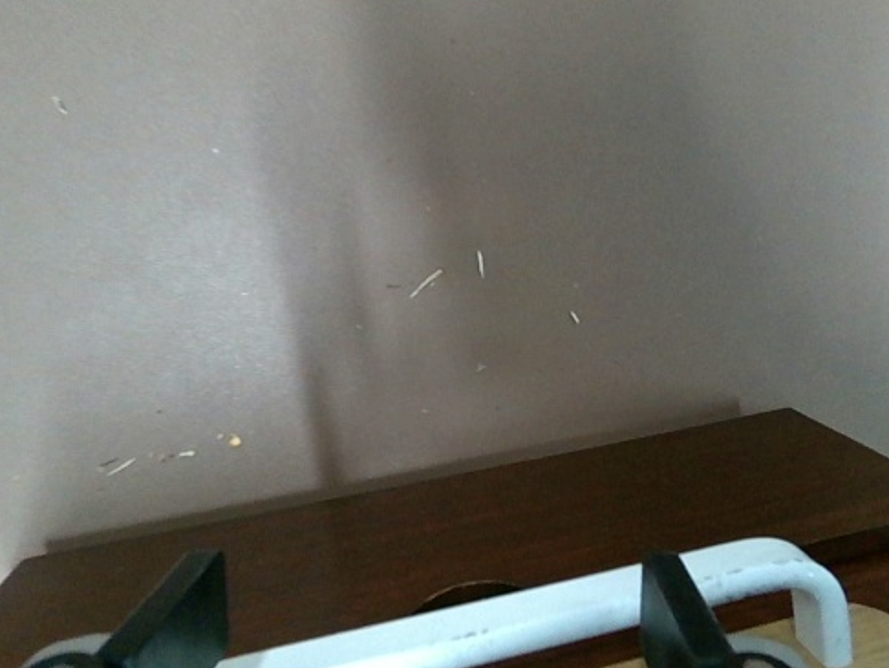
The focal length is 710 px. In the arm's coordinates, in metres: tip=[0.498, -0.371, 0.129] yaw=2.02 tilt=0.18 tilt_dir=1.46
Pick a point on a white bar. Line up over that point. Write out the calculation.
White bar: pixel (346, 665)
Going straight down, the gripper lands at: (404, 393)
Offset right in the image ~ -0.021 m
Offset up in the image ~ -0.009 m
Image right, in the arm's axes = (cos(yaw), sin(yaw)) = (cos(2.02), sin(2.02)) = (-0.434, 0.901)
Image up, in the arm's axes = (-sin(yaw), cos(yaw)) = (-0.901, -0.434)
Move = offset right * image right + offset up * image up = -0.021 * (-0.434, 0.901) + (-0.009) * (-0.901, -0.434) = (0.017, -0.015) m
Goal = tip + move = (0.498, -0.371) + (0.017, -0.015) = (0.515, -0.386) m
Distance to move = sqrt(0.017**2 + (-0.015)**2) = 0.023 m
Lined up before moving (within 0.02 m)? 0.023 >= 0.02, so no
